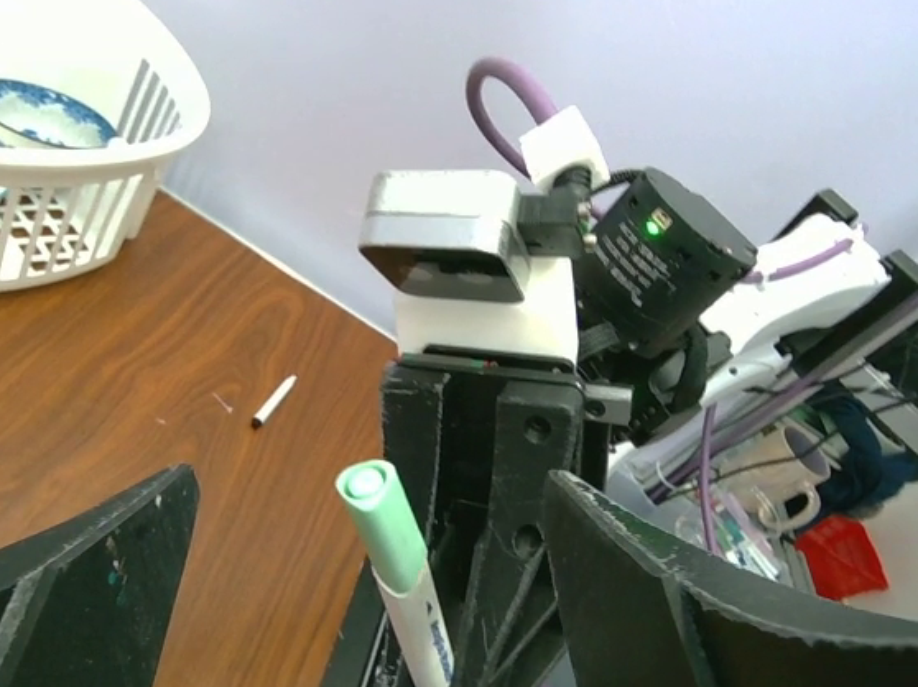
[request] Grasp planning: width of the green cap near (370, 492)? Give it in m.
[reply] The estimated width of the green cap near (370, 492) is 0.011 meters.
